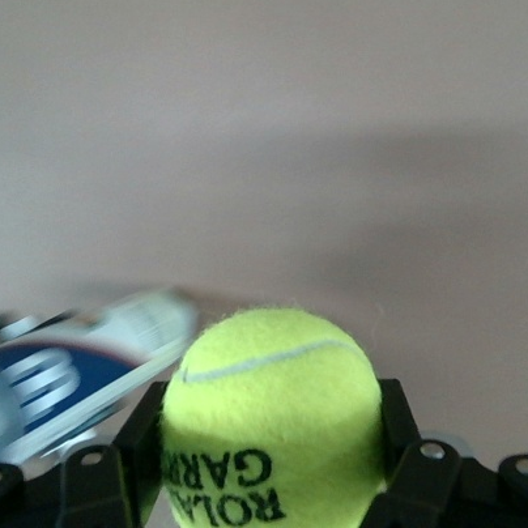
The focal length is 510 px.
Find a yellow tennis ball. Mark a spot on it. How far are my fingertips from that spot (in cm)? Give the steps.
Where the fingertips would meet: pixel (275, 400), depth: about 16.4 cm
Yellow tennis ball: pixel (272, 420), depth: about 11.9 cm
Ahead = object depth - fingertip depth = 11.9 - 16.4 = -4.5 cm
Right of the fingertips: about 0.2 cm
Down from the fingertips: about -1.2 cm
Total distance = sqrt(ahead^2 + right^2 + down^2) = sqrt((-4.5)^2 + 0.2^2 + (-1.2)^2) = 4.7 cm
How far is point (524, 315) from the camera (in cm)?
33.3
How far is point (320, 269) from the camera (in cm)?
39.9
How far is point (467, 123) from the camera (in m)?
0.331
